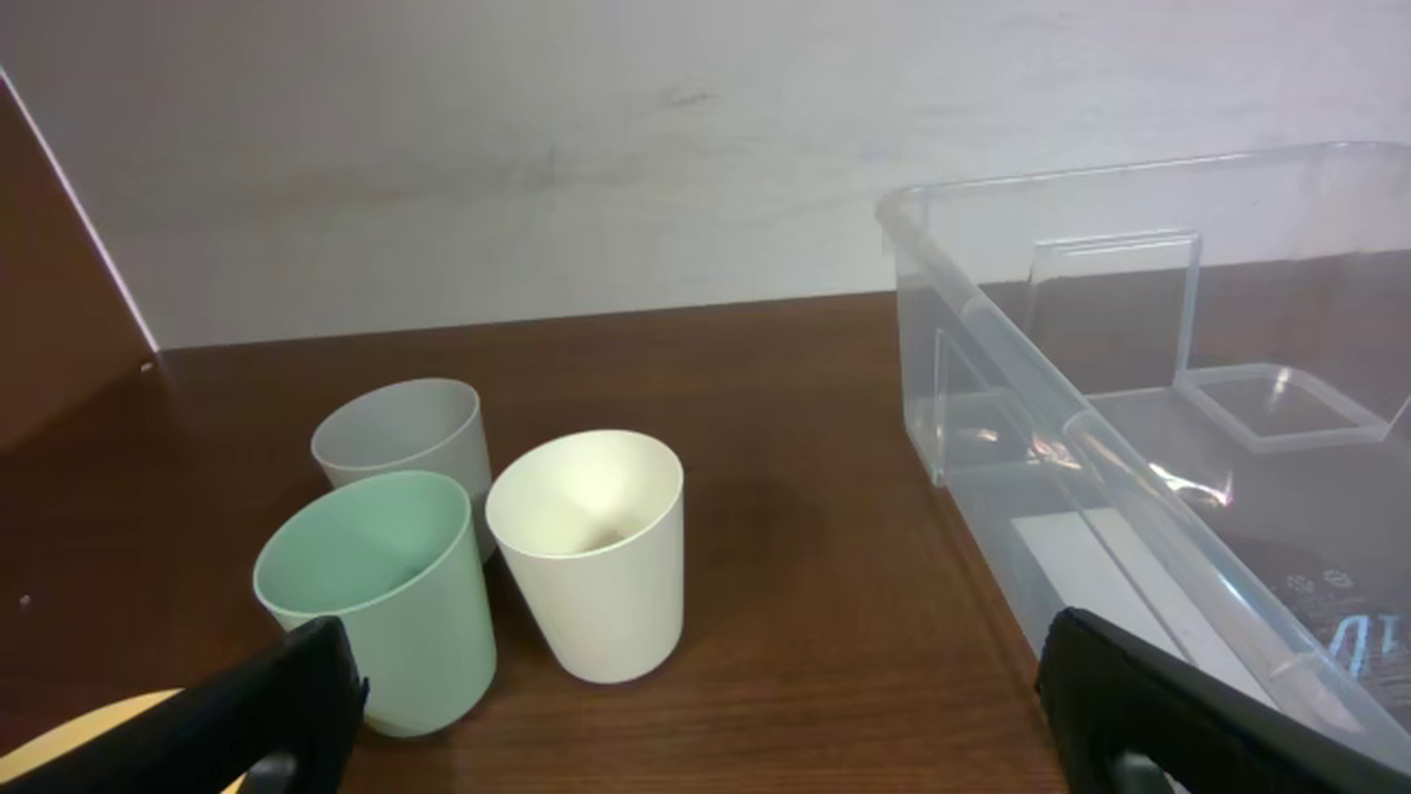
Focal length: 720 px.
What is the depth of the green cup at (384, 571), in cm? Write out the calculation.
Real size ~ 10.1 cm
Edge pixels: (319, 498), (486, 686)
Size in the image = sqrt((486 - 319)**2 + (686 - 498)**2) = 251 px
Depth = focal length * real size / size in the image = 720 * 10.1 / 251 = 29.0 cm
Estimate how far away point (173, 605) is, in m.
0.366
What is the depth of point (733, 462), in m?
0.426
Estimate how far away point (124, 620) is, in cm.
36.0
